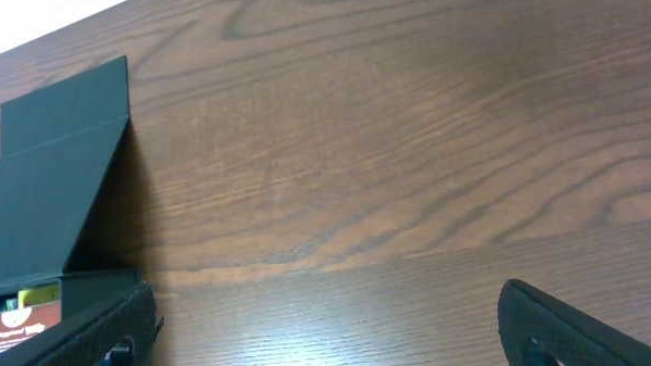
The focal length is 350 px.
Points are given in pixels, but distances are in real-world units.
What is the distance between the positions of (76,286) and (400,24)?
0.358 m

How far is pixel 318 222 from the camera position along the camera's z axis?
0.309m

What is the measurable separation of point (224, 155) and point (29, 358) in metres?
0.295

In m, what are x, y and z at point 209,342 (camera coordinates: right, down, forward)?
(-0.106, 0.146, 0.320)

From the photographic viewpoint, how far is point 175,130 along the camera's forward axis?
36.7 cm

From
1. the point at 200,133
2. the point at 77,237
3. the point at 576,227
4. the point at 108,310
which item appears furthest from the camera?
the point at 200,133

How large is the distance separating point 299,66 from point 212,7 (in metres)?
0.133

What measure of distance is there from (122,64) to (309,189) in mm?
276

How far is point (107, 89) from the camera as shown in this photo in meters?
0.402

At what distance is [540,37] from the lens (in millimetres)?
282

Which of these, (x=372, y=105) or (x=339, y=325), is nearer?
(x=339, y=325)

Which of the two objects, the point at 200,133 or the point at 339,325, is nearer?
the point at 339,325

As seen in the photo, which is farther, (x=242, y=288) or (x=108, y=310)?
(x=242, y=288)

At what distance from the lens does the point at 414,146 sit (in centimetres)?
29.7

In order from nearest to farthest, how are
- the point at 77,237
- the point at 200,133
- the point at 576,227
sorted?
the point at 576,227, the point at 77,237, the point at 200,133

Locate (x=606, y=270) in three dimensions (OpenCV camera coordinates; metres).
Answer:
(0.197, 0.062, 0.247)

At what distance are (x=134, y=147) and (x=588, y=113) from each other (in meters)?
0.422

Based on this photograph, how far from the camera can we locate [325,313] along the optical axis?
296 millimetres

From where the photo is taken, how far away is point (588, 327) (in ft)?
0.223

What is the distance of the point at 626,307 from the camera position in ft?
0.790

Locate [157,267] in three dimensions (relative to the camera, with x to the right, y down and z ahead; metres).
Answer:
(-0.167, 0.084, 0.348)

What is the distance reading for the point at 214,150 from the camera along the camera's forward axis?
35.0 cm

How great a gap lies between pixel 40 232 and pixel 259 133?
21.9 centimetres
